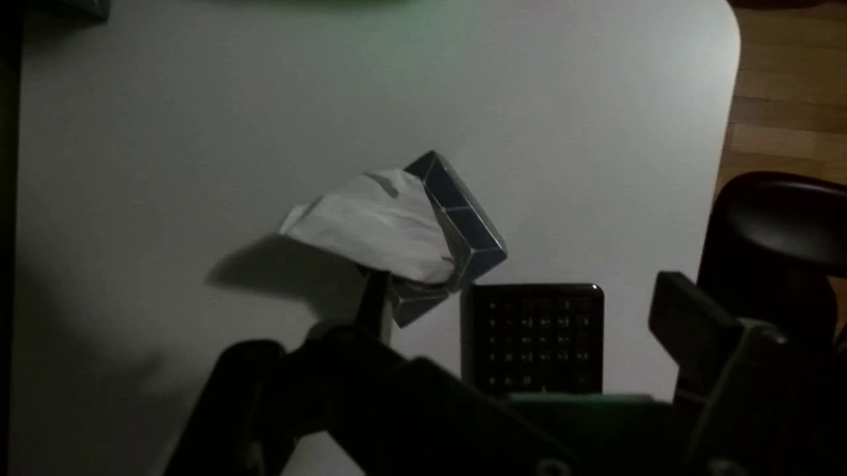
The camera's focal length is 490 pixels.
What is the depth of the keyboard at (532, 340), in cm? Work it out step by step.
Actual size ≈ 13.8 cm
Edges: (471, 341), (602, 339)
Apparent size = √((602 - 471)² + (341 - 339)²) = 131 px
Distance from the camera = focal length × actual size / apparent size = 490 × 13.8 / 131 = 51.6 cm
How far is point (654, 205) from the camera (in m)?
0.508
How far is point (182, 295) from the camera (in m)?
0.588
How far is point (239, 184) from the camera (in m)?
0.563
